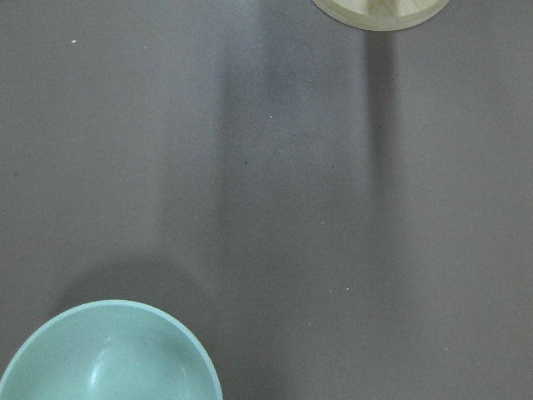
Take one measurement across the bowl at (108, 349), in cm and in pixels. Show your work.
Real span ≈ 11.2 cm
Opposite edges: (18, 350), (205, 350)
Span in the image = 205 - 18 = 187 px
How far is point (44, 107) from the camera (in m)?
0.319
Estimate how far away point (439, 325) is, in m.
0.287
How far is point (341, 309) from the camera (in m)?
0.289
